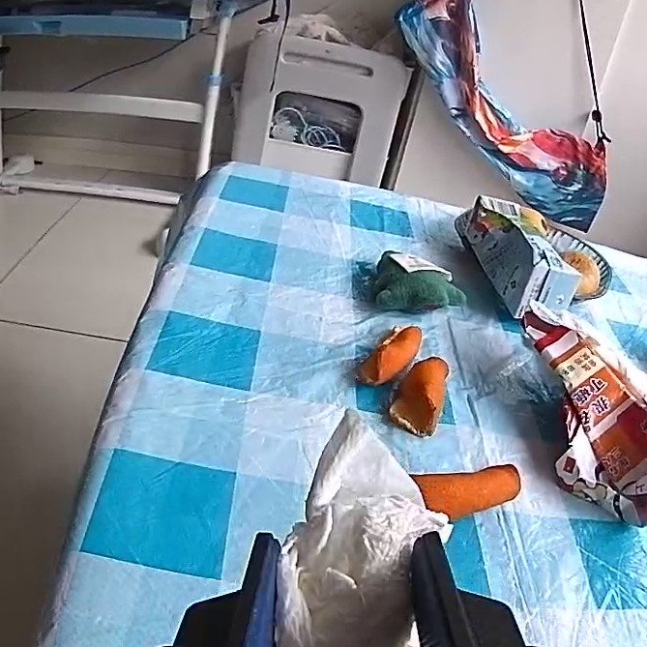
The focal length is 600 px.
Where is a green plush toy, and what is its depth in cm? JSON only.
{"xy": [405, 280], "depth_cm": 37.9}
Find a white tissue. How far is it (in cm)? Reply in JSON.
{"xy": [341, 608], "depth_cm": 10.9}
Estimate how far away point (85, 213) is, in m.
1.29
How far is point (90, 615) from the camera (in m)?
0.19
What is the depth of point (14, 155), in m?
1.44
